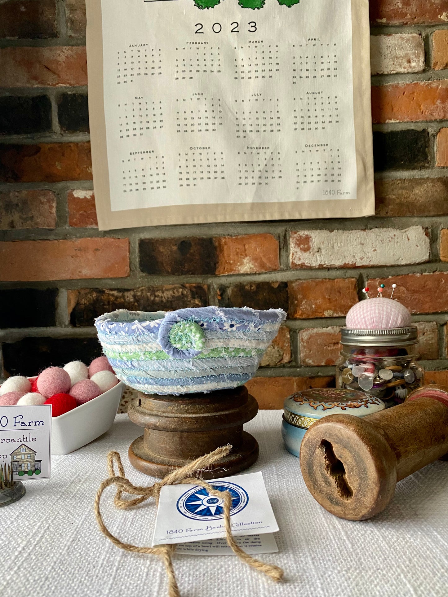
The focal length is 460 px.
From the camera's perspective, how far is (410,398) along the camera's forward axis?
613 millimetres

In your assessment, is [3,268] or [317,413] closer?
[317,413]

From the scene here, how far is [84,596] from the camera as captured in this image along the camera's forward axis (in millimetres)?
345

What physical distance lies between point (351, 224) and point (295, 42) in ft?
1.14

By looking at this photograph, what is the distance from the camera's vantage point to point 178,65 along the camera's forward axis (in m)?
0.85

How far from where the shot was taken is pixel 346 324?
0.81m

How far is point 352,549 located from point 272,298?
539mm

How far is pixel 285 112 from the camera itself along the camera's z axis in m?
0.85

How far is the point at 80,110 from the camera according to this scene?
87 centimetres

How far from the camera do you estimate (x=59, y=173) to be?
0.88 m

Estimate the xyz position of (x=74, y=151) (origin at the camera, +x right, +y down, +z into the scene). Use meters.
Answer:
(-0.29, -0.28, 0.88)

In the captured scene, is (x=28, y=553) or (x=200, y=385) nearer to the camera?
(x=28, y=553)

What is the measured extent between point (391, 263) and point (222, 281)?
326mm

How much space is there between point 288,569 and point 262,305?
0.56m

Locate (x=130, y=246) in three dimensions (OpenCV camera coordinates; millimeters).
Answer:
(-181, -100, 886)

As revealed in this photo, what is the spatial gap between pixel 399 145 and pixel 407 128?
0.03 m

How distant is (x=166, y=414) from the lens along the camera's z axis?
56cm

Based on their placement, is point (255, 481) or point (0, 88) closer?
point (255, 481)

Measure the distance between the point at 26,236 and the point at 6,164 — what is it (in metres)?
0.14

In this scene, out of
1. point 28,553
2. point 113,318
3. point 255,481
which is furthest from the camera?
point 113,318

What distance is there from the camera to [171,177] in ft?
2.82

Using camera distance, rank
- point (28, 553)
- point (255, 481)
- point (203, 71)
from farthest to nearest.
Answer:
point (203, 71) > point (255, 481) > point (28, 553)

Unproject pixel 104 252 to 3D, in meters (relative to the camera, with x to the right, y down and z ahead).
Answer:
(-0.23, -0.09, 0.89)
